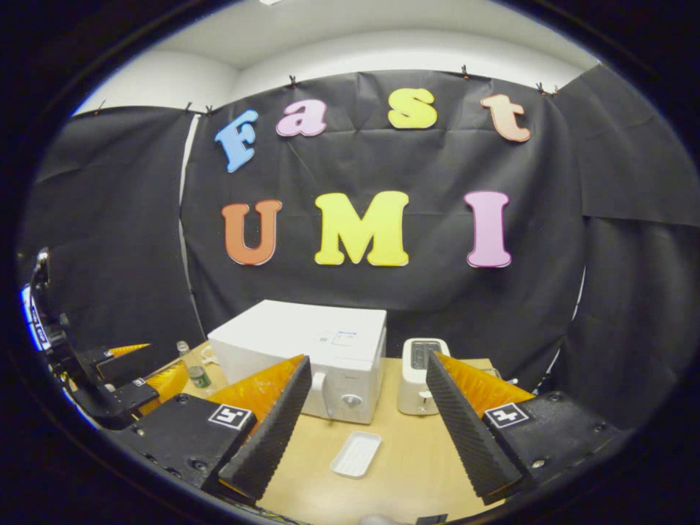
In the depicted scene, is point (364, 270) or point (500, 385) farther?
point (364, 270)

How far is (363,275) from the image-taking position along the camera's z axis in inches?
34.66

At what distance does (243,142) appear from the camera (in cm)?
89.3

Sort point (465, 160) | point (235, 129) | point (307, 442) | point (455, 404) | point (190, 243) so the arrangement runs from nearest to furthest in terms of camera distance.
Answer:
point (455, 404) < point (307, 442) < point (465, 160) < point (235, 129) < point (190, 243)

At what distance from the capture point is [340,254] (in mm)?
893

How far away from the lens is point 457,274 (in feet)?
2.53

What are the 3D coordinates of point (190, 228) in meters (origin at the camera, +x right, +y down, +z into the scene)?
(-0.843, -0.207, 1.015)

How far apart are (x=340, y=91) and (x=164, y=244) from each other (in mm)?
1098

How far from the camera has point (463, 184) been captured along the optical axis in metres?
0.72

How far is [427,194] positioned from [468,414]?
818 mm

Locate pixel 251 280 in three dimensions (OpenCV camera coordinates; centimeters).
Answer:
(-45.0, 8.9, 99.3)

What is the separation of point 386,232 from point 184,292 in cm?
104.2

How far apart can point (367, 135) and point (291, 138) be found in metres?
0.34

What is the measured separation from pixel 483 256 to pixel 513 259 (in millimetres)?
127

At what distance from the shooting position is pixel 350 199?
2.811 ft

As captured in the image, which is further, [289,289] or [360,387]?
[289,289]

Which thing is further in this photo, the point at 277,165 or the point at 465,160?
the point at 277,165

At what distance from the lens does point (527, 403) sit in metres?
0.06

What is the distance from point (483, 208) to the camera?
2.305 ft

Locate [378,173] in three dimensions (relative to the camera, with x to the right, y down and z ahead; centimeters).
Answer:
(10.1, -37.9, 81.0)

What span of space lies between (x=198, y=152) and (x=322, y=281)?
1.04 m

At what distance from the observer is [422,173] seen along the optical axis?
2.506ft

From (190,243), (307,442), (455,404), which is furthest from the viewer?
(190,243)
